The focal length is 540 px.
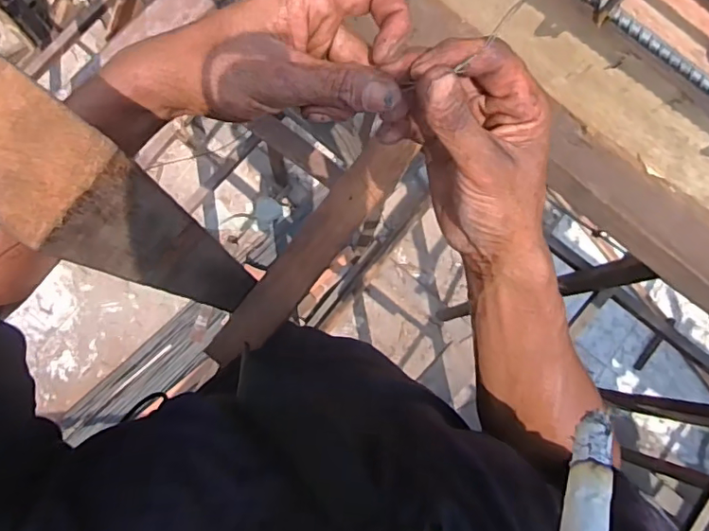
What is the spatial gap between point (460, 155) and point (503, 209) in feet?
0.129

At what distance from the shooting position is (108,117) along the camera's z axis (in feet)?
0.948

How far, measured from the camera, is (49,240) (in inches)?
7.31

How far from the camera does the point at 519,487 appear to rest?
0.289 metres

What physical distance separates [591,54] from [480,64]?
290 millimetres

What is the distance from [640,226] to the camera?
0.559 meters

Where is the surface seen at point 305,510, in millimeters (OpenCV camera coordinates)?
(-21, 103, 227)

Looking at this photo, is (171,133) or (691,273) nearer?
(691,273)

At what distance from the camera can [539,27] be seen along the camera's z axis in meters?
0.513

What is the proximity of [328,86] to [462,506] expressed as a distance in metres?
0.213

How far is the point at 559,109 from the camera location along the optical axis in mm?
564

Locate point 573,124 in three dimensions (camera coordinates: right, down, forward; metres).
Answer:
(0.227, -0.147, 0.559)

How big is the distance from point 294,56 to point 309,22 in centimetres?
1.8

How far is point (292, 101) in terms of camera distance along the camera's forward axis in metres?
0.271

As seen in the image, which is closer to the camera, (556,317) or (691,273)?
(556,317)

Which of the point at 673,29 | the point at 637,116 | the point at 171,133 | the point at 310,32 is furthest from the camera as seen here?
the point at 171,133

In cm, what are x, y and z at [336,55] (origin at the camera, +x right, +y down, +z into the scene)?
(-1.0, -11.3, 28.5)

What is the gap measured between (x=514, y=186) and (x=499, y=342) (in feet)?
0.415

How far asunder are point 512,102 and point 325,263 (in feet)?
1.048

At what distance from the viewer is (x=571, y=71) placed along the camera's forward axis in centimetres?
52.9

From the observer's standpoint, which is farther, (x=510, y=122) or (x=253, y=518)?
(x=510, y=122)

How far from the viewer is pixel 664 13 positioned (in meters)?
0.462

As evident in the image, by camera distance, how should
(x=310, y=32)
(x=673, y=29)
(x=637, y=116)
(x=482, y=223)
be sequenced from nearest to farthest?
(x=310, y=32) → (x=482, y=223) → (x=673, y=29) → (x=637, y=116)
